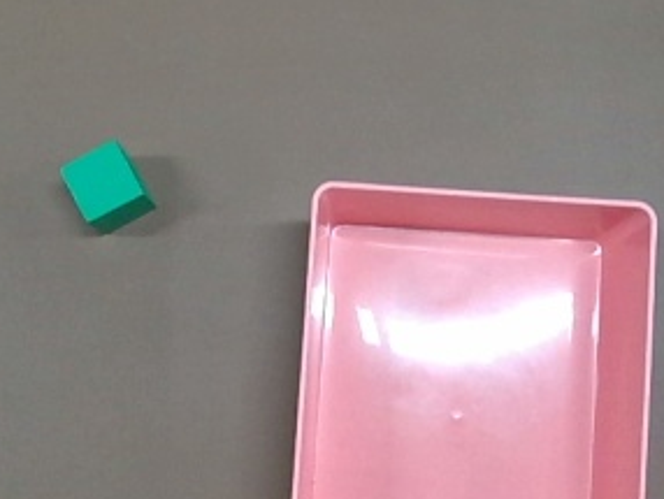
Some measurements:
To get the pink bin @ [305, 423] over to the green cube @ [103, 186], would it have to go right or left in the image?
Left.
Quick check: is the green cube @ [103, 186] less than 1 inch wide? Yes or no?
No.
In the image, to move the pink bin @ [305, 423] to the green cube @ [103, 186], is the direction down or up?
Up.
